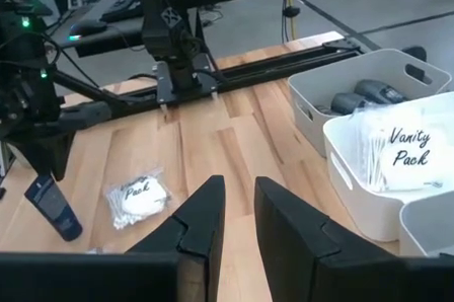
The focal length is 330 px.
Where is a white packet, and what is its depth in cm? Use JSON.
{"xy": [139, 199], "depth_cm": 44.7}
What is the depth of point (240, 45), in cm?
312.7
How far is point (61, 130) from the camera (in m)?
0.36
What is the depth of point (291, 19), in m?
1.24
